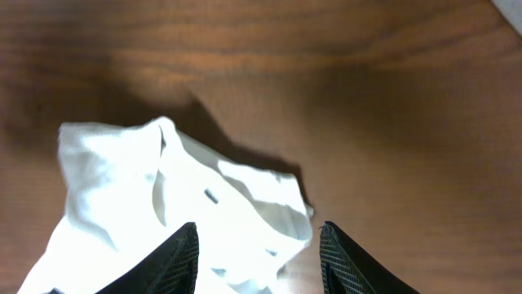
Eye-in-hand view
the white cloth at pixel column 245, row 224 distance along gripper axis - 7.8 cm
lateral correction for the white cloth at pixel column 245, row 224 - Left: 1.0 cm
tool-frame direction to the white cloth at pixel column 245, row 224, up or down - Down
